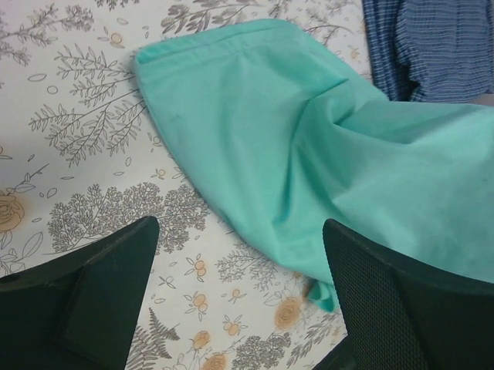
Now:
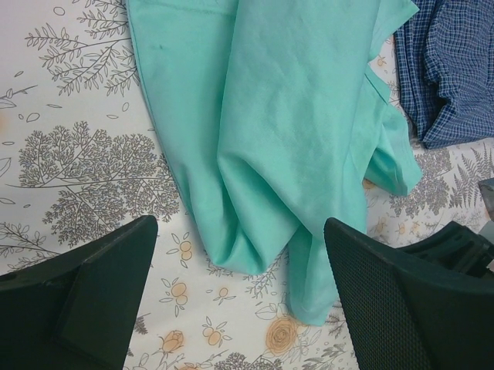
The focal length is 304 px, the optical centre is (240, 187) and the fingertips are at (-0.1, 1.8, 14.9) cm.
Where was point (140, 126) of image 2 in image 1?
[144, 175]
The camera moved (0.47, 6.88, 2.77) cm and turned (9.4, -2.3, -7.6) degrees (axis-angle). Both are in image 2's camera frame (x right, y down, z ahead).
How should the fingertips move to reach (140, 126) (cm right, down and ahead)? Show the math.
In image 1: (144, 175)
Lens distortion: small
Without the rotation = (144, 175) rotated by (-9.4, 2.3, 7.6) degrees = (156, 213)
Shift in y = 213 - 126 = 87 px
Pixels from centre = 213 - 187 = 26 px
Depth = (focal length * move down - pixels from centre * move ahead) / shift = (304 * 6.88 - 26 * 2.77) / 87 = (2091.52 - 72.02) / 87 = 2019.5 / 87 = 23.2 cm
Right of the camera: about -7.8 cm
Down from the camera: about -4.7 cm
Offset = (right, down, depth) - fingertips = (-7.8, -4.7, 23.2) - (-0.1, 1.8, 14.9) = (-7.7, -6.5, 8.3) cm
If I closed now, would that point be between the fingertips? no
